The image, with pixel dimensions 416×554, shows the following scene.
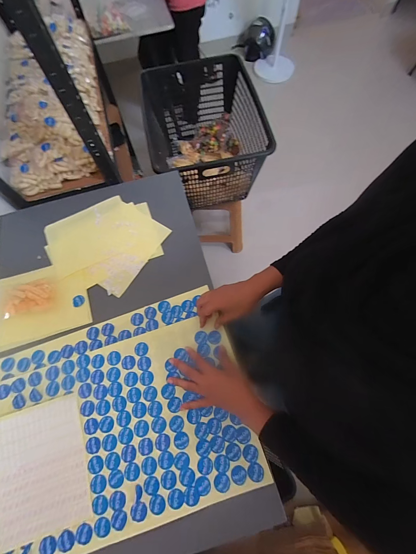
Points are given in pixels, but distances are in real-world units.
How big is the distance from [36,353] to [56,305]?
0.348 feet

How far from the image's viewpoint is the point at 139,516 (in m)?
0.434

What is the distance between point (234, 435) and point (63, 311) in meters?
0.438

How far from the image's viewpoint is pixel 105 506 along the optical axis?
442 mm

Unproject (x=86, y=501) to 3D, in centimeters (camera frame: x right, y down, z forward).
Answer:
(-20.9, 38.8, 44.1)

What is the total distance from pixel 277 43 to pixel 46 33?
7.016 feet

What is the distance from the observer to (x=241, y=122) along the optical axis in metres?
1.064

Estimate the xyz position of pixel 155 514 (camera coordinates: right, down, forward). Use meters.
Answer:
(-0.090, 0.405, 0.436)

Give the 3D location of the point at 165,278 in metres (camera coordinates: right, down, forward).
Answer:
(-0.102, 0.003, 0.614)

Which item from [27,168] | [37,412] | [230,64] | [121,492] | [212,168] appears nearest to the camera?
[121,492]

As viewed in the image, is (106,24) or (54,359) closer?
(54,359)

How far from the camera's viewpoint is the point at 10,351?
1.787 feet

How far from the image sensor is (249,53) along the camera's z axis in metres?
1.854

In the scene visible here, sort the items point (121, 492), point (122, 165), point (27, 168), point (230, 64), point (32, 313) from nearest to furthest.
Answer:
point (121, 492), point (32, 313), point (27, 168), point (230, 64), point (122, 165)

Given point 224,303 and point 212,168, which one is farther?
point 212,168

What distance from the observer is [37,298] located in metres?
0.555

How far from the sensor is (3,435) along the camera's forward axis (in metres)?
0.478

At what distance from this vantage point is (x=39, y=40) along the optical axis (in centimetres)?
44.1

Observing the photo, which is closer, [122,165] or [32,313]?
[32,313]

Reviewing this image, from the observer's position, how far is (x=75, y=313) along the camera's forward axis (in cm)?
56.7

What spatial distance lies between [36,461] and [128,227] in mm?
501

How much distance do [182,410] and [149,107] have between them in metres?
1.115

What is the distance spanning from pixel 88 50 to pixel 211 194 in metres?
0.659
